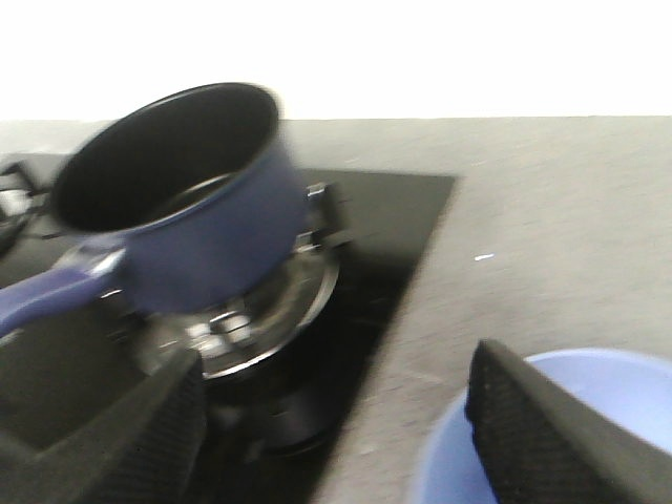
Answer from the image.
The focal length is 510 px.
**How much does the wrist need to advance for the fingertips to be even with the light blue bowl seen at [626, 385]?**
approx. 10.5 cm

**Give the horizontal offset in the image from the fingertips to the light blue bowl.**
right: 13.6 cm

